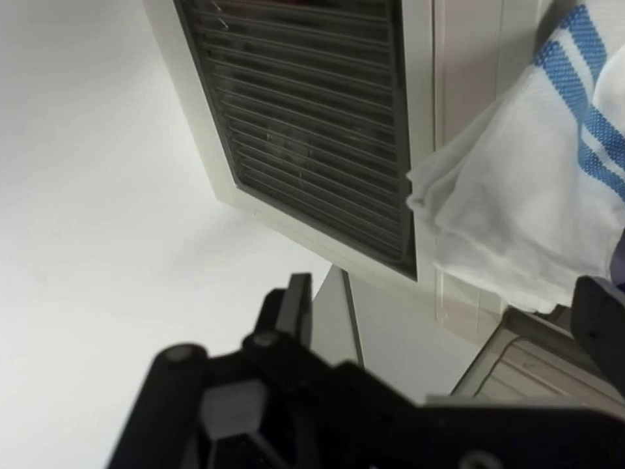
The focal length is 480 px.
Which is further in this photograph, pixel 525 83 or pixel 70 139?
pixel 70 139

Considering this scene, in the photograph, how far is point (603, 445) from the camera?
8.3 cm

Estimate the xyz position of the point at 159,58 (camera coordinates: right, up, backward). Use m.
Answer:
(-0.127, 0.147, -0.411)

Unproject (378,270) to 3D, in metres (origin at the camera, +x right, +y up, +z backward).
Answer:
(0.048, -0.026, -0.346)

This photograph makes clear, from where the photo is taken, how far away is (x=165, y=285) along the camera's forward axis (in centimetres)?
50.2

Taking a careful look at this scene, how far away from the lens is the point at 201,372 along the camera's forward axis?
0.338ft

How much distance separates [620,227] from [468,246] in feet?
0.337

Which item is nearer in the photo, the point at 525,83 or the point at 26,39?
the point at 525,83

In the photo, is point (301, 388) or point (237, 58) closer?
point (301, 388)

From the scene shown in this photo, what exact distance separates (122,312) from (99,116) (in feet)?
0.618

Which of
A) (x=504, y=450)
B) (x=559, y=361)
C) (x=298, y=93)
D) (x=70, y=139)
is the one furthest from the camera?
(x=70, y=139)

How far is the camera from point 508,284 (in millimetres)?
205

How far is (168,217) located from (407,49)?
12.64 inches

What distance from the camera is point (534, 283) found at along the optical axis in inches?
8.23

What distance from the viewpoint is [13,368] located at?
16.59 inches

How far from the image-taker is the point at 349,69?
258mm

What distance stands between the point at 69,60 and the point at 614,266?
400mm

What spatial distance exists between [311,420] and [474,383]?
0.192 m

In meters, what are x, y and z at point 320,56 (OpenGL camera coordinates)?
(0.005, 0.100, -0.269)

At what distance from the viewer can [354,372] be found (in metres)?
0.095

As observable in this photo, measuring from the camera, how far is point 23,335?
417 millimetres

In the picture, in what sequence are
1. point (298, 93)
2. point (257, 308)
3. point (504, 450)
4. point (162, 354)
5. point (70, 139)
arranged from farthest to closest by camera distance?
point (257, 308) → point (70, 139) → point (298, 93) → point (162, 354) → point (504, 450)

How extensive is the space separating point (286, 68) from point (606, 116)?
0.601 ft
